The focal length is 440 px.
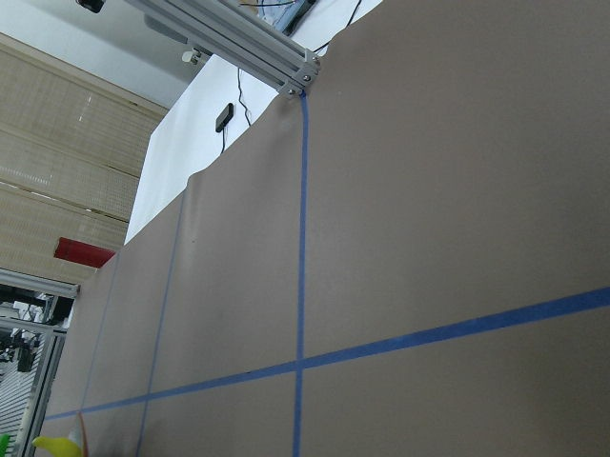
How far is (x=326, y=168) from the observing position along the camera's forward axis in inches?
19.33

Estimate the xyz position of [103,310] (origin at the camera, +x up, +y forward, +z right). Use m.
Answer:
(-0.194, 1.010, -0.464)

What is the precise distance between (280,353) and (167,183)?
3.095ft

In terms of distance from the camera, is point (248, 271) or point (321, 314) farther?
point (248, 271)

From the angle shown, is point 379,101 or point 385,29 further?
point 385,29

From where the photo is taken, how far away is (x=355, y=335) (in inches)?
14.97

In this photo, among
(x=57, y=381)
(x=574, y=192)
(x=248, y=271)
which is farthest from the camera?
(x=57, y=381)

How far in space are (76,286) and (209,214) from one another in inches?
32.50

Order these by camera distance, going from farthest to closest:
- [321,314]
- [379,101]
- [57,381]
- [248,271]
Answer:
[57,381] > [248,271] > [379,101] > [321,314]

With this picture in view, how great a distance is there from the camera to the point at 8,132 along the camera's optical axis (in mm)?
2079

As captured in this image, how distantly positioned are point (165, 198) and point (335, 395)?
3.278 ft

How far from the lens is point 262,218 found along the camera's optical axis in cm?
56.9

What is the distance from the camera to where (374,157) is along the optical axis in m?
0.434

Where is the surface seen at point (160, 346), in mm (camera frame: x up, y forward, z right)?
(-188, 694, -228)

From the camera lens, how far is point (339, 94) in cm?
51.7

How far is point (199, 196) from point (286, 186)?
0.266 m

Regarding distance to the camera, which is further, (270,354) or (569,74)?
(270,354)

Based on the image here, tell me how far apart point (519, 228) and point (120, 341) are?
2.557ft

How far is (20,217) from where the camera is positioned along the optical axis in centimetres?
194.0

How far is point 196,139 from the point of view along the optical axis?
3.939ft

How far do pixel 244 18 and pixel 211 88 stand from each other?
74.8 cm

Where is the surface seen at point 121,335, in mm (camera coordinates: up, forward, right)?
(-212, 856, -358)

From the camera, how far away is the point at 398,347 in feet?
1.118
